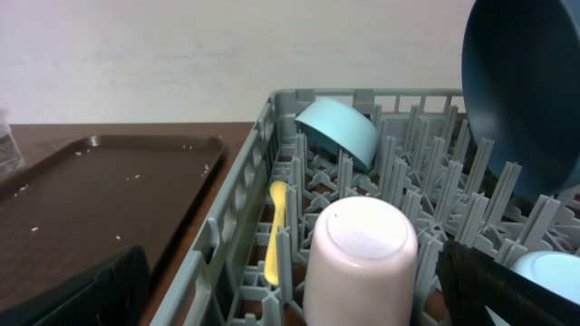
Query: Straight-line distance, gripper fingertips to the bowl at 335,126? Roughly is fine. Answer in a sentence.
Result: The separation between the fingertips and the bowl at 335,126 measures 27 centimetres.
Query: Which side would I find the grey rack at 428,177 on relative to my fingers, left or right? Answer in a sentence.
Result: The side of the gripper that the grey rack is on is the right.
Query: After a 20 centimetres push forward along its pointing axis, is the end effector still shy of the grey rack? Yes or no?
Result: Yes.
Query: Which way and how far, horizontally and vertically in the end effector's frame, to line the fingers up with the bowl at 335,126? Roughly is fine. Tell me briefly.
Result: Go 5 centimetres to the right and 3 centimetres down.
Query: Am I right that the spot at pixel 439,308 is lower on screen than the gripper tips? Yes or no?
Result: Yes.
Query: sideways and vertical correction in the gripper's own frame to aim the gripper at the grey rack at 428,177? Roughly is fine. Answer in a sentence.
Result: The gripper should go 18 centimetres to the right and 10 centimetres down.
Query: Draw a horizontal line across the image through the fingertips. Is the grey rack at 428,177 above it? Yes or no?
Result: Yes.
